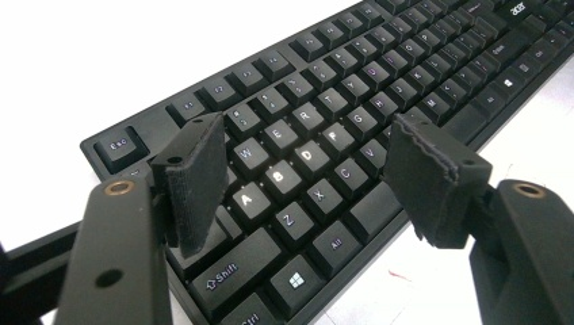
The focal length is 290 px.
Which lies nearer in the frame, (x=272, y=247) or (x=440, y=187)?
(x=440, y=187)

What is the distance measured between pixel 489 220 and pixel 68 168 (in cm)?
17.9

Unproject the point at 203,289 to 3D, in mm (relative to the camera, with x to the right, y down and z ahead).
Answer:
(-33, 50, 115)

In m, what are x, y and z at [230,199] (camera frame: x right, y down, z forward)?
(-0.026, 0.017, 0.133)

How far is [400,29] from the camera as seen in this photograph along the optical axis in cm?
19.9

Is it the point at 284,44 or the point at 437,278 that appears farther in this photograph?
the point at 284,44

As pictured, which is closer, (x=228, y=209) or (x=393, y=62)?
(x=228, y=209)

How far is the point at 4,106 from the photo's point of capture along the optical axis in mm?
160

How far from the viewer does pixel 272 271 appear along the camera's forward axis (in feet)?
0.409

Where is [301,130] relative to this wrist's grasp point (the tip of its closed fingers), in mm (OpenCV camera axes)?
(3, -12, 48)

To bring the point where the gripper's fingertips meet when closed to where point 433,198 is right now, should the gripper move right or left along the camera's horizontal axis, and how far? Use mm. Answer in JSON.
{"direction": "right", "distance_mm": 36}

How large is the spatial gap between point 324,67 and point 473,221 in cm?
12.6

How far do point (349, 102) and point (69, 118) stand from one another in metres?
0.158

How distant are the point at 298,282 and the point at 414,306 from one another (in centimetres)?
6.2

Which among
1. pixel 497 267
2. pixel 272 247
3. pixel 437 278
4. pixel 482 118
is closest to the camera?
pixel 497 267

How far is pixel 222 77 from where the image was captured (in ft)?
0.529

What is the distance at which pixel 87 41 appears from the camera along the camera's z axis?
188 mm

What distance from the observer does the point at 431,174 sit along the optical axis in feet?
0.269

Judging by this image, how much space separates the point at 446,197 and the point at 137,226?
0.075 m

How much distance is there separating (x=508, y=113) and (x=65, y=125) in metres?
0.264

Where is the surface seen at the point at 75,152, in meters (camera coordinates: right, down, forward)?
(-0.112, -0.005, 0.153)

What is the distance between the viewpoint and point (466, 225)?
7.7 cm

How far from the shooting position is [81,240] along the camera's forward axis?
5.9cm

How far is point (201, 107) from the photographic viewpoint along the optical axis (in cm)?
15.1

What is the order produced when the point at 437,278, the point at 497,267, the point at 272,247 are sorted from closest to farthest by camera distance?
the point at 497,267
the point at 272,247
the point at 437,278

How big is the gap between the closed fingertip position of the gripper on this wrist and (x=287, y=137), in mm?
43

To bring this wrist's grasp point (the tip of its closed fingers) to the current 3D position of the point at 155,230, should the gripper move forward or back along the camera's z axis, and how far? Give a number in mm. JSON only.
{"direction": "back", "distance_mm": 43}
